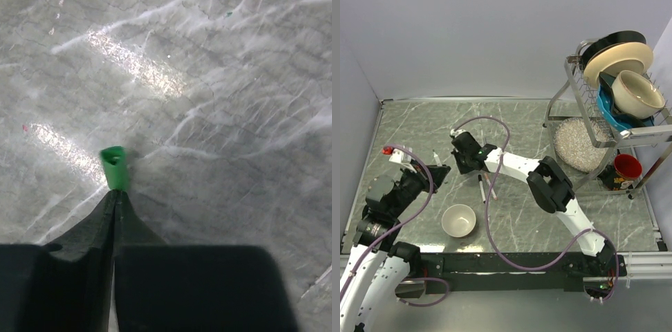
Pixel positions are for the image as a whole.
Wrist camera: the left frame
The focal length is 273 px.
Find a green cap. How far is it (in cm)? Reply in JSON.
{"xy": [115, 166], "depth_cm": 14.6}
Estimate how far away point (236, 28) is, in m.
0.13
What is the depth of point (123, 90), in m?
0.15
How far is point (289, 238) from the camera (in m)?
0.15
